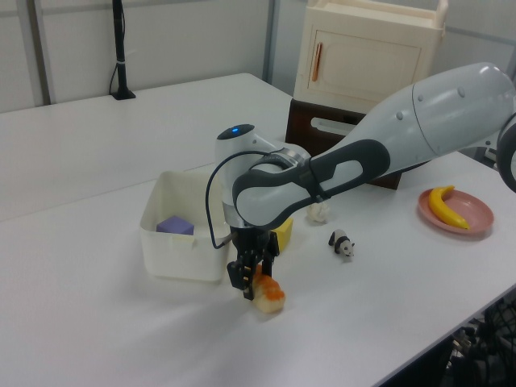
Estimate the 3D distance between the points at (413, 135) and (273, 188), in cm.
21.0
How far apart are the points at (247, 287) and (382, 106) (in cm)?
46.0
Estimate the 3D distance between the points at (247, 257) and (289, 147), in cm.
24.2
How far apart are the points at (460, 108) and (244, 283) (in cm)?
51.6
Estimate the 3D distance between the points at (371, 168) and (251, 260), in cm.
36.9
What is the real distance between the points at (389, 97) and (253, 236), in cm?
36.4
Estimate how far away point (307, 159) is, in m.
0.826
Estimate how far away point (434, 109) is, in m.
0.636
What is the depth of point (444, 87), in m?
0.634
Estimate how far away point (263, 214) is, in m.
0.745
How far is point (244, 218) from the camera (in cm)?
76.5
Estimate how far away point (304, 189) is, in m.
0.712
